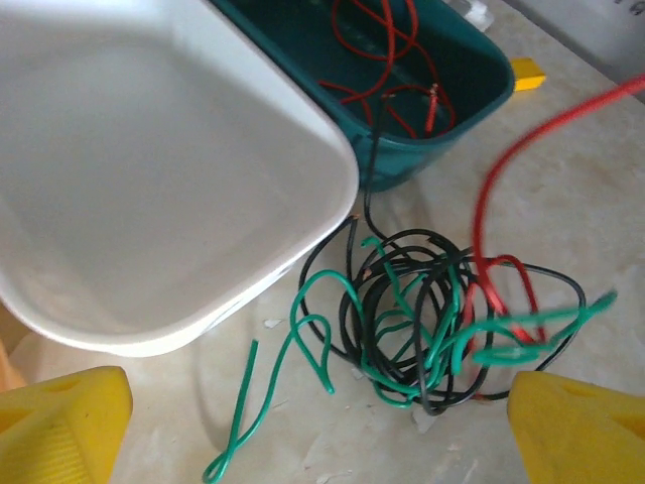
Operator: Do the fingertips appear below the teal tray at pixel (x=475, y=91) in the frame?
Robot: yes
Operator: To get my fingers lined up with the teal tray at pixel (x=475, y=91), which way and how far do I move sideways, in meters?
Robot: right 0.121 meters
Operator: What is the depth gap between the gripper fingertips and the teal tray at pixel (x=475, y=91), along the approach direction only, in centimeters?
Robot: 26.0 centimeters
